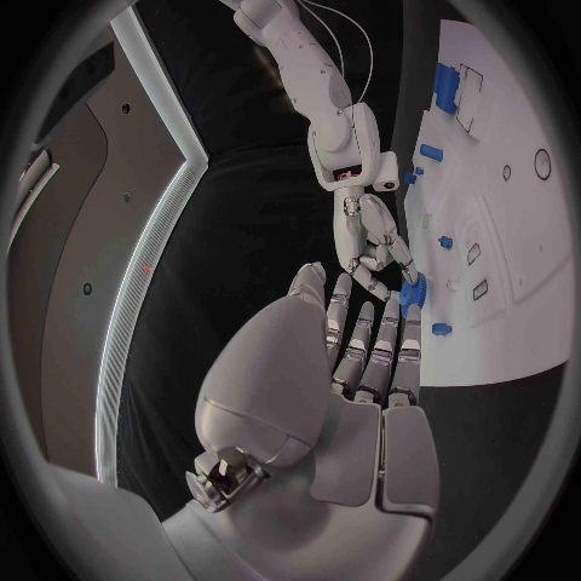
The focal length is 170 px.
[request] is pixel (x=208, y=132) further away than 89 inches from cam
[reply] no
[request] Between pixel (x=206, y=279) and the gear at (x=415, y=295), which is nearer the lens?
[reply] gear at (x=415, y=295)
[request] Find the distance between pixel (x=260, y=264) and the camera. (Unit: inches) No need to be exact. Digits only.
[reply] 29
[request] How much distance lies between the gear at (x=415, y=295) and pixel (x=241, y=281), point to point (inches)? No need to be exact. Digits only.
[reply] 27
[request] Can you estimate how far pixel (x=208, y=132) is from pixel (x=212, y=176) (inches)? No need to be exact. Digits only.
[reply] 15
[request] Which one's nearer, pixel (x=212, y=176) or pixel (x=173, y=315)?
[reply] pixel (x=173, y=315)
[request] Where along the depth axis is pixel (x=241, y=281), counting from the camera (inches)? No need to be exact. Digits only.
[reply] 30
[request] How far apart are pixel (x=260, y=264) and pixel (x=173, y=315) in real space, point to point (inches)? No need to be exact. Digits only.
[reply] 25
